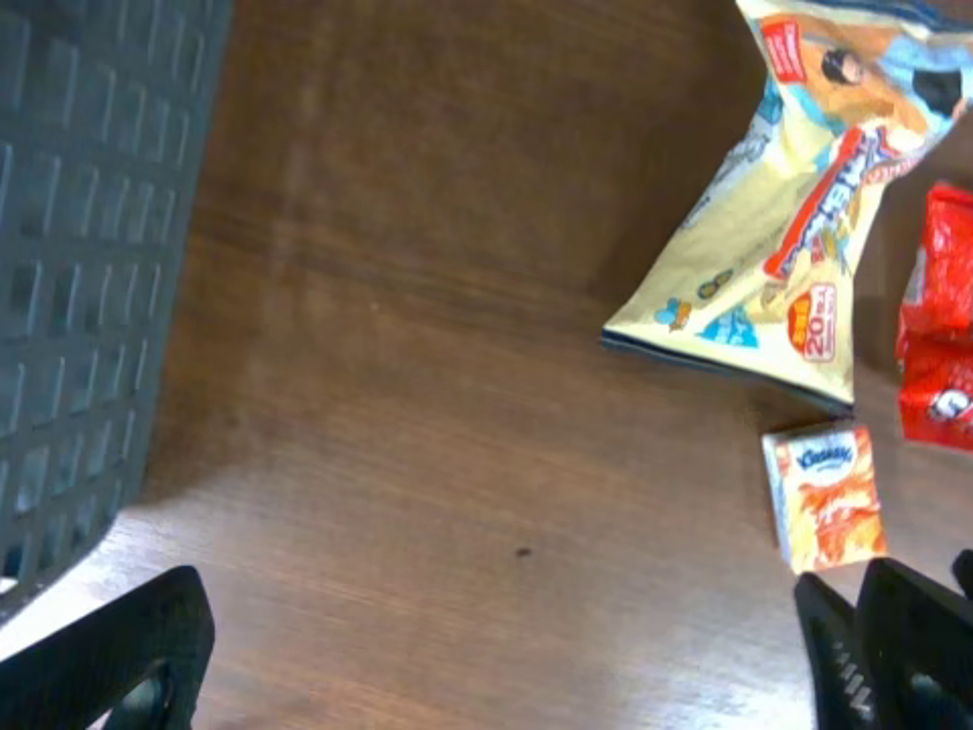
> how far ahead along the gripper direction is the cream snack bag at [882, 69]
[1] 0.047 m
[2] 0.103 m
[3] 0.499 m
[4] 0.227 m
[4]
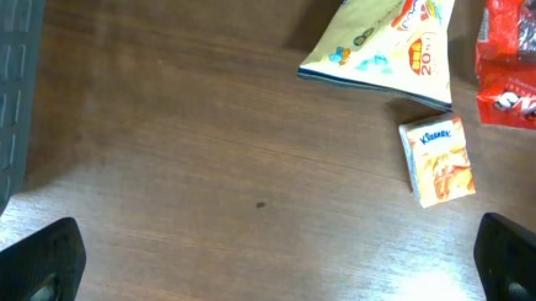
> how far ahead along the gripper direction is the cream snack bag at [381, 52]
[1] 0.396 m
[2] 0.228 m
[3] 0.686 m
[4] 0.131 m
[2]
